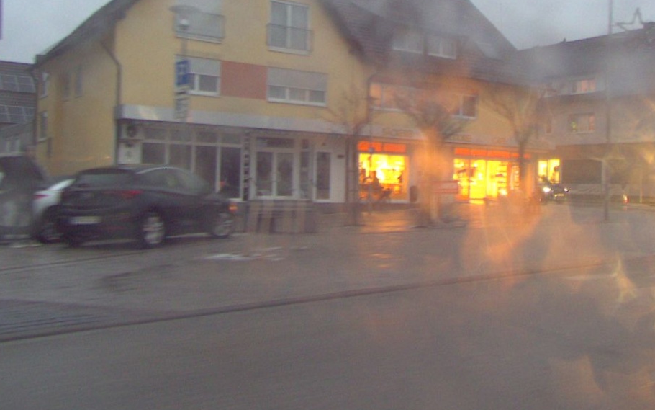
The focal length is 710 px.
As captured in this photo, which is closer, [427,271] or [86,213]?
[427,271]

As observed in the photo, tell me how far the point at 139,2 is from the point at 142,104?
4064mm

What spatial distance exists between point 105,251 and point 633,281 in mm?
7507

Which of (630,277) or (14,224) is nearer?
(630,277)

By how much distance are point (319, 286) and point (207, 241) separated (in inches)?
183

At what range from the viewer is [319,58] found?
102ft

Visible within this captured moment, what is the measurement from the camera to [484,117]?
36.8 m

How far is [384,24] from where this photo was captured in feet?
111

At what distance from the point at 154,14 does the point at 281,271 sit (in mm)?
20334

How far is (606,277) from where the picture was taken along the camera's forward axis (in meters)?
9.38

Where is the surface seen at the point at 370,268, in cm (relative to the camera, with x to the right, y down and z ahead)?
(57, 81, 953)

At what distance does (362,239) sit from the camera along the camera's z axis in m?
13.4

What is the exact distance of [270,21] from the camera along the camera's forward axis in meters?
30.2

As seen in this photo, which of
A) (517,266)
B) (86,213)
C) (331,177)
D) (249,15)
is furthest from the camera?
(331,177)

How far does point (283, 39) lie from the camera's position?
30280 millimetres

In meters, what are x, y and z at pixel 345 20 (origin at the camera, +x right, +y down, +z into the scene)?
(0.80, -7.84, 31.03)

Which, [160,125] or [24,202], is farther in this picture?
[160,125]

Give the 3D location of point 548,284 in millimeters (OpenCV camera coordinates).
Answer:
(2692, 930, 8717)

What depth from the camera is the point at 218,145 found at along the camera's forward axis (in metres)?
28.7

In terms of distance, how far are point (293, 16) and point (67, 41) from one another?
31.5ft

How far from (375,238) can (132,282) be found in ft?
21.2

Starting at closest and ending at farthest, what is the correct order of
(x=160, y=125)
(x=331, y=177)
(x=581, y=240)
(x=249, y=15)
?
(x=581, y=240) → (x=160, y=125) → (x=249, y=15) → (x=331, y=177)

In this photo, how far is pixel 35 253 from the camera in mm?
10296
